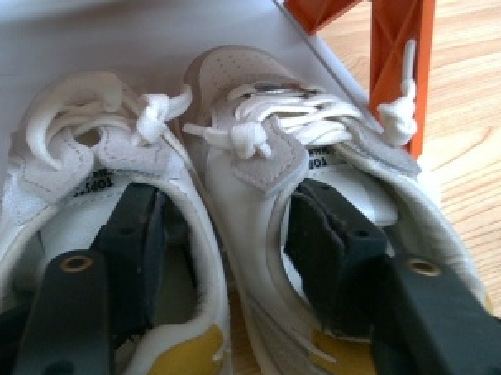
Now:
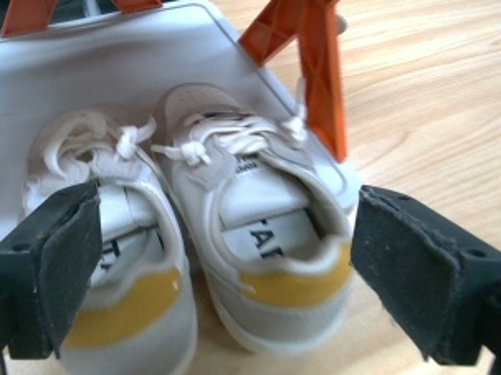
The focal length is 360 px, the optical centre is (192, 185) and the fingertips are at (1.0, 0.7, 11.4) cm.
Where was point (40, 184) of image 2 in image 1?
[23, 172]
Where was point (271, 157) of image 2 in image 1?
[358, 155]
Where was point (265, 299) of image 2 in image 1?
out of view
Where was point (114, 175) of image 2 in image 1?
[132, 167]
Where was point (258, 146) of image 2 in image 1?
[336, 136]
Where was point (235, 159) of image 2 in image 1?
[307, 153]
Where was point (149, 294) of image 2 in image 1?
out of view
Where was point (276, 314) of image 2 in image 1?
out of view
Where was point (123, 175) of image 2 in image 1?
[144, 168]
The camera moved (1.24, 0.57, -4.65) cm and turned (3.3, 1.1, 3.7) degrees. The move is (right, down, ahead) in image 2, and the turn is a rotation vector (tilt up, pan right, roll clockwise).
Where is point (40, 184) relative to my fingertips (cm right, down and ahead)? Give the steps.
Match in image 1: (23, 172)
Lens distortion: small
Without the rotation = (23, 172) rotated by (-3.3, -1.1, -3.7) degrees = (15, 204)
Parallax in x = 15 - 40 = -25 px
Pixels from centre = 15 - 192 = -177 px
Depth = (focal length · move right - pixels from centre · move ahead) / parallax = (360 · 1.24 - (-177) · (-4.65)) / (-25) = (446.4 - 823.05) / (-25) = -376.65 / (-25) = 15.1 cm
Right of the camera = (x - centre x) · depth / focal length = (40 - 192) · 15.1 / 360 = -6.4 cm
Down from the camera = (y - centre y) · depth / focal length = (184 - 185) · 15.1 / 360 = 0.0 cm
From the fingertips = (right, down, depth) - fingertips = (-6.4, 0.0, 15.1) - (1.0, 0.7, 11.4) = (-7.4, -0.7, 3.7) cm
Between the fingers? no
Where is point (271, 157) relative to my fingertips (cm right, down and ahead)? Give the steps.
Match in image 1: (358, 155)
Lens distortion: small
Without the rotation = (358, 155) rotated by (-3.3, -1.1, -3.7) degrees = (347, 166)
Parallax in x = 347 - 271 = 76 px
Pixels from centre = 347 - 192 = 155 px
Depth = (focal length · move right - pixels from centre · move ahead) / parallax = (360 · 1.24 - 155 · (-4.65)) / 76 = (446.4 - (-720.75)) / 76 = 1167.15 / 76 = 15.4 cm
Right of the camera = (x - centre x) · depth / focal length = (271 - 192) · 15.4 / 360 = 3.4 cm
Down from the camera = (y - centre y) · depth / focal length = (157 - 185) · 15.4 / 360 = -1.2 cm
From the fingertips = (right, down, depth) - fingertips = (3.4, -1.2, 15.4) - (1.0, 0.7, 11.4) = (2.4, -1.9, 4.0) cm
Between the fingers? no
